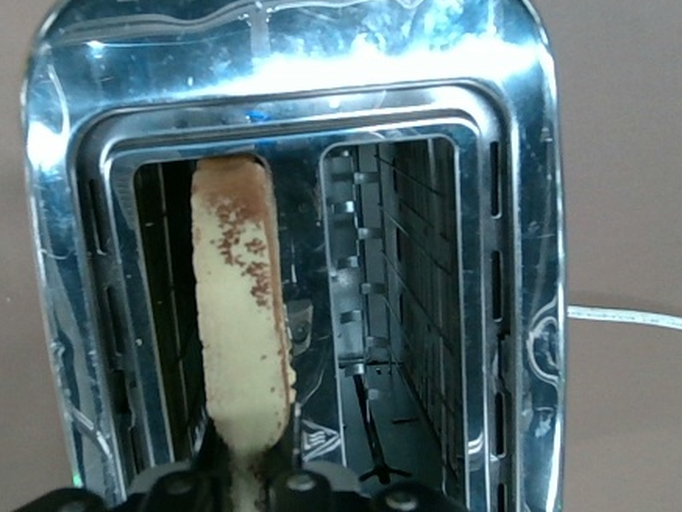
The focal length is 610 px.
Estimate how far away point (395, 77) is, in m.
0.159
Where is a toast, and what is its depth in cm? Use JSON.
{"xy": [241, 292], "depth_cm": 13.7}
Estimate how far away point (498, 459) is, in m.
0.189
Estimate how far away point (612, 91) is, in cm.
33.8
